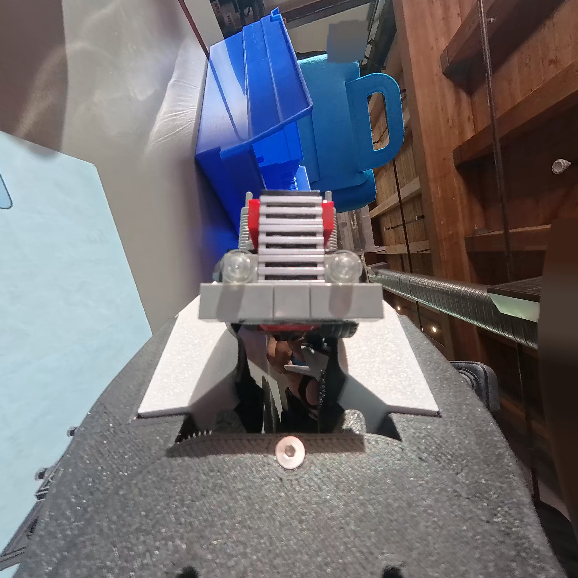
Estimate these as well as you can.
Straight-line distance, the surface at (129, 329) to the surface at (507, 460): 12cm.
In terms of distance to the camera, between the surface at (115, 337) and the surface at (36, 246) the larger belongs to the surface at (115, 337).
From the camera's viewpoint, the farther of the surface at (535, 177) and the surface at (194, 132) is the surface at (535, 177).
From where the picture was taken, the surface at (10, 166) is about 7cm away.
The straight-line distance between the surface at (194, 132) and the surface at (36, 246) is 19cm.
